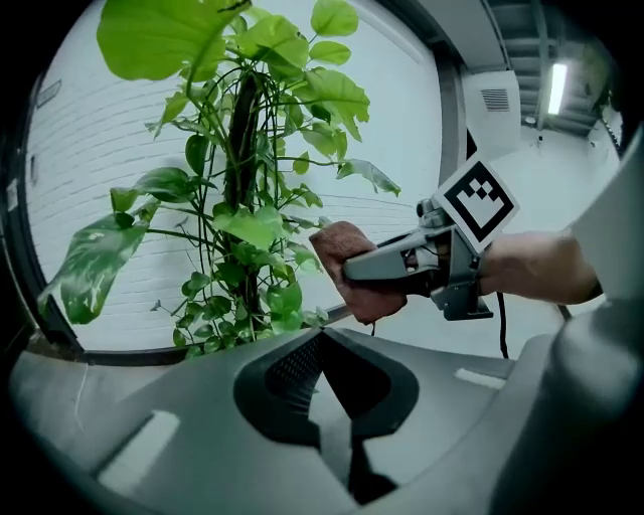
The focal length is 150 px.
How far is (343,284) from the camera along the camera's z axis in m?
0.19

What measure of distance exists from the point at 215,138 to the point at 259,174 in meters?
0.21

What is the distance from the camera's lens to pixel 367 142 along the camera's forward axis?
34.21 inches

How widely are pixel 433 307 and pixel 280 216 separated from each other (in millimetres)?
1854

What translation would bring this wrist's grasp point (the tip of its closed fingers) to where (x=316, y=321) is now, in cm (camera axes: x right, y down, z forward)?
(-3.1, 17.8, 39.8)

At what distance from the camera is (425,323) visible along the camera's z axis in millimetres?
1238

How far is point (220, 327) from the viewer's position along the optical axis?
445 mm

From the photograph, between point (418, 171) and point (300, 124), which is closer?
point (300, 124)

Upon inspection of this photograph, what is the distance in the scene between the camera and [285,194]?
395 millimetres

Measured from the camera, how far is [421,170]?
1.21 m

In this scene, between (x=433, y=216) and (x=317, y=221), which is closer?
(x=433, y=216)

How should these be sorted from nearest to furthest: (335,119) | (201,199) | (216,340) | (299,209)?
1. (201,199)
2. (335,119)
3. (216,340)
4. (299,209)

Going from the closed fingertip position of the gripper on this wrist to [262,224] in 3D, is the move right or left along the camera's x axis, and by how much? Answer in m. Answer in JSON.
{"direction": "left", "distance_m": 0.106}

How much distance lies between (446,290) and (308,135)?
0.54m

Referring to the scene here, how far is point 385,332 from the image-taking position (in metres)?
1.18

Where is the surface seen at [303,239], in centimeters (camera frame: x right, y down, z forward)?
(-11.8, -9.5, 90.7)

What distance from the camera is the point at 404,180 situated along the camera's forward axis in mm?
1143

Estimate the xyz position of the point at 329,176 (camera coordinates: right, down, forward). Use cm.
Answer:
(3.9, -47.0, 84.0)

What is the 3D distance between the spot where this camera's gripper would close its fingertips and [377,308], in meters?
0.09

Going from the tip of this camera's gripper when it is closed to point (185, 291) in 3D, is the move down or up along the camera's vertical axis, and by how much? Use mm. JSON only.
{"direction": "down", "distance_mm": 45}

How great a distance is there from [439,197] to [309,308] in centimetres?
110.6

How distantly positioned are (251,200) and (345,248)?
1.078 feet

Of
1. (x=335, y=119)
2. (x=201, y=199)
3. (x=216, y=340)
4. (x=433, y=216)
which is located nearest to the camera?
(x=433, y=216)

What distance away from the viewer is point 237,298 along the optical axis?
39.4cm

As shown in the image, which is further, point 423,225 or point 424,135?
point 424,135

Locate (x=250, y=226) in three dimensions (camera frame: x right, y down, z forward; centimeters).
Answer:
(-10.6, -4.2, 20.6)

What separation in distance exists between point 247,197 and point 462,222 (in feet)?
1.41
